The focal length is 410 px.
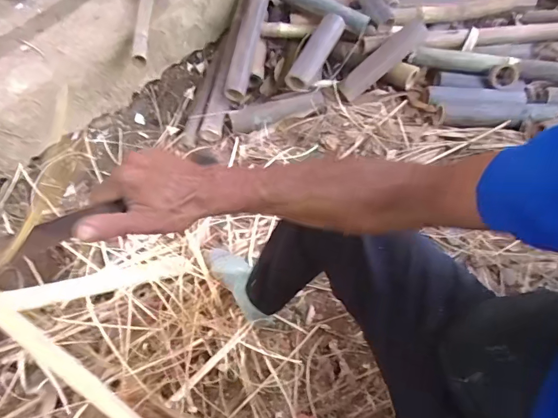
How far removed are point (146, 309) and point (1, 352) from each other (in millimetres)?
378

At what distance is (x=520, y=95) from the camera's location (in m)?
1.398

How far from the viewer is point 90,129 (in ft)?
4.223

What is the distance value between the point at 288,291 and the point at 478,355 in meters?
0.457

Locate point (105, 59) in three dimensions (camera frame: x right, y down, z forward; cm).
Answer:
(-54.6, -46.5, 125.3)

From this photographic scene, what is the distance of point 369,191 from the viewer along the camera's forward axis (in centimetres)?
41.7

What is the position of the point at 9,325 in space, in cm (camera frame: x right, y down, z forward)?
(-18.8, 8.1, 26.7)

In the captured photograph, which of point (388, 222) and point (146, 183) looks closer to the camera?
point (146, 183)

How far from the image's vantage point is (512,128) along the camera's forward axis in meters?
1.331

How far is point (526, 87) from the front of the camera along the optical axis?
142.9 centimetres

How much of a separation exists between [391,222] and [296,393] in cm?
61.9

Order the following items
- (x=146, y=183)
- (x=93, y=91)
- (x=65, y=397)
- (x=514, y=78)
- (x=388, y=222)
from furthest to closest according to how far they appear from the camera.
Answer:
(x=514, y=78) → (x=93, y=91) → (x=65, y=397) → (x=388, y=222) → (x=146, y=183)

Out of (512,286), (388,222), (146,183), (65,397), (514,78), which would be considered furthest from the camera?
(514,78)

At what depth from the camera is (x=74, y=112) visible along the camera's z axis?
1256mm

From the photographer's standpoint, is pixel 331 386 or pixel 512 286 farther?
pixel 512 286

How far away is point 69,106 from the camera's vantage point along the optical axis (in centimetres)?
124.0

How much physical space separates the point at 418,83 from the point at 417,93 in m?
0.064

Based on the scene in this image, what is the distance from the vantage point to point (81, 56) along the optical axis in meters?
1.211

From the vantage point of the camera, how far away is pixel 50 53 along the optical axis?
122.1 centimetres

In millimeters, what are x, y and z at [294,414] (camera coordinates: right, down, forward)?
(31, 453, 872)

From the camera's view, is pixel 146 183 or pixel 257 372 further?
pixel 257 372

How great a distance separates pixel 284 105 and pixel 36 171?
812 mm

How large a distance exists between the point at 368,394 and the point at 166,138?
98.4 centimetres
